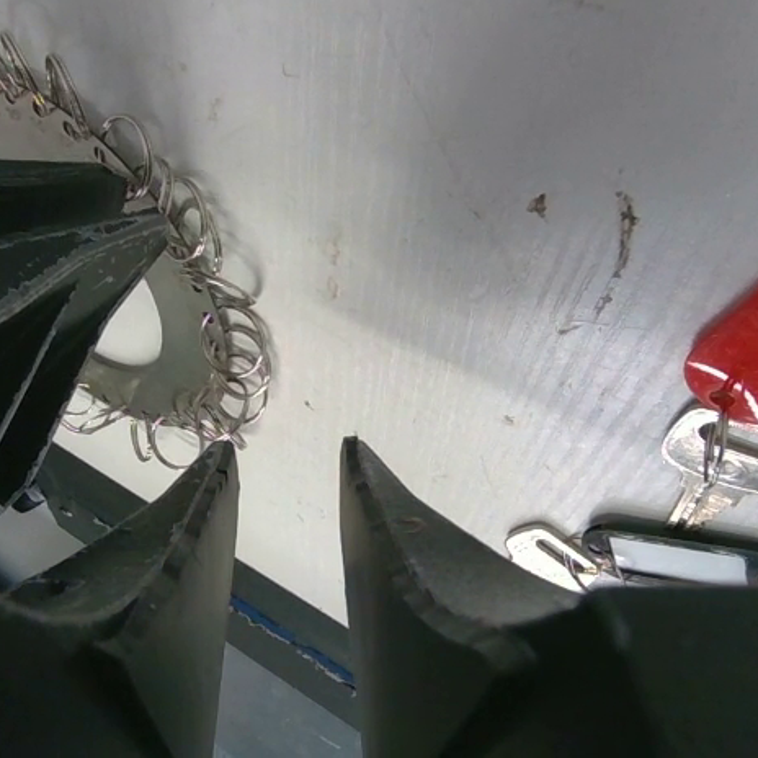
Would you say the small silver key near (757, 463) is less than 50mm from the gripper's fingertips? Answer yes or no. No
